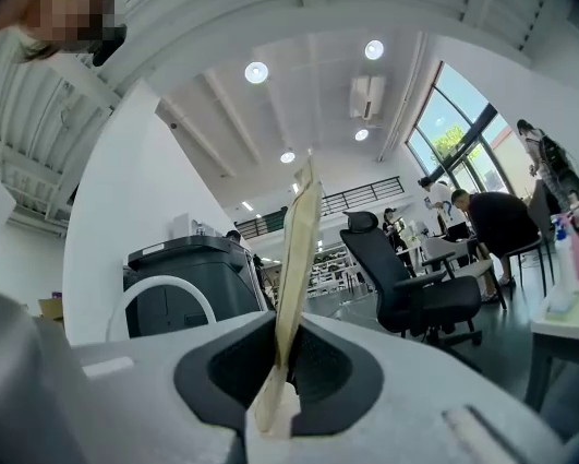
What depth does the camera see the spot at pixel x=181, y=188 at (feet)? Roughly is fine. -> 7 feet.
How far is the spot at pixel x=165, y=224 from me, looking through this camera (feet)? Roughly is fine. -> Looks like 6 feet.
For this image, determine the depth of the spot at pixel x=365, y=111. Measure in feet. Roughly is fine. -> 13 feet or so.
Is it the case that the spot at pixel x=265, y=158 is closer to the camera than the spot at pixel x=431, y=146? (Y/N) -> N
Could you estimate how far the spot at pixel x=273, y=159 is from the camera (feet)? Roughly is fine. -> I'd estimate 21 feet.
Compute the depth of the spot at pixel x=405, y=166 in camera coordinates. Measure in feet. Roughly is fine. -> Its depth is about 17 feet.
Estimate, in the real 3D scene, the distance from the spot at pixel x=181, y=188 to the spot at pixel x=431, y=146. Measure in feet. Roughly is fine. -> Approximately 22 feet.
